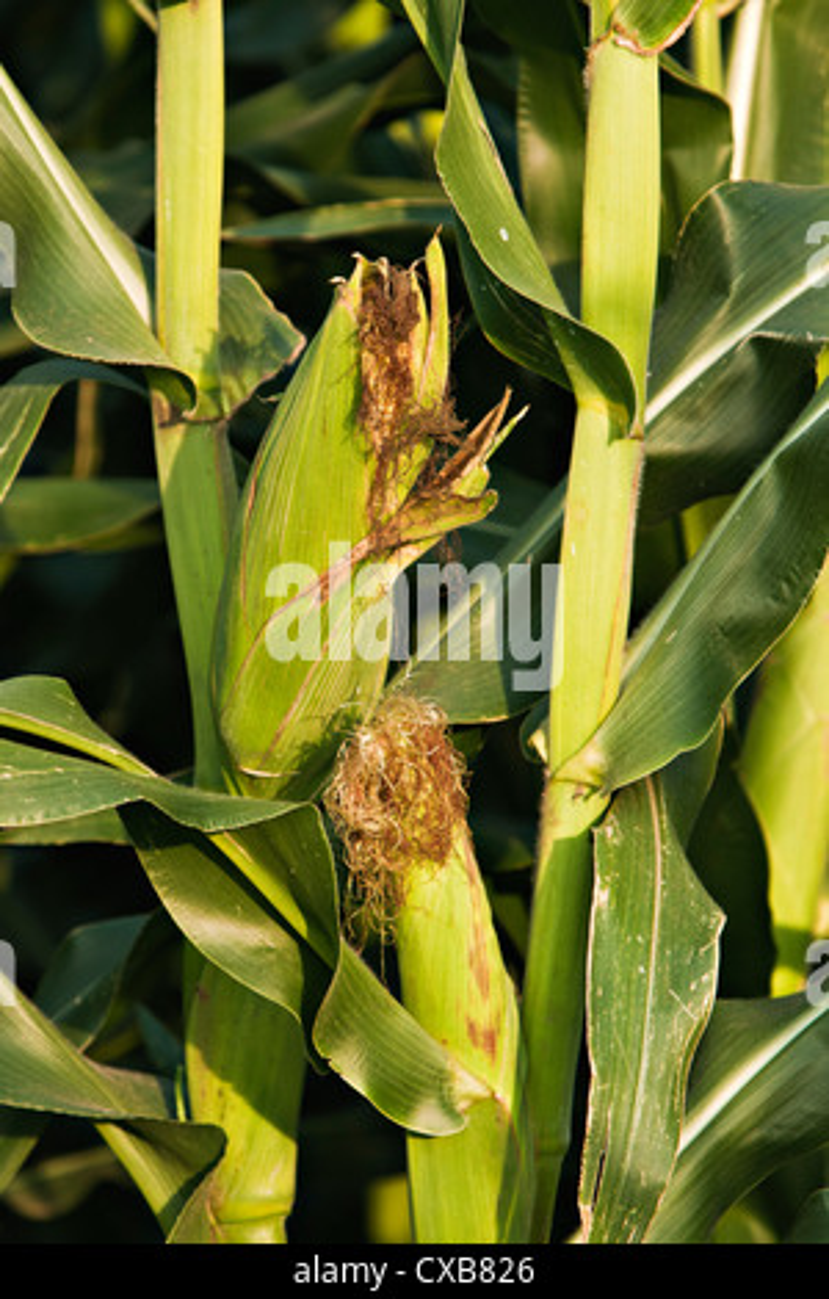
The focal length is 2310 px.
Across, is the plant stem at (592, 576) bigger than 2.3in?
1) Yes
2) No
2
Across, is the dried husk tip at (396, 808) bigger than 4in?
1) Yes
2) No
2
Across, is the green husk at (341, 526) bigger than 2in?
1) No
2) Yes
2
What is the longest measurement of the green husk at (341, 526)?
1) 5.2in
2) 8.7in
2
Measure how far the dried husk tip at (396, 808) and the green leaf at (642, 1012) are from each other.
1) 10.1in
2) 5.2in
2
Work out how long the dried husk tip at (396, 808) is.
1) 3.6in
2) 7.6in
3) 1.7in
1
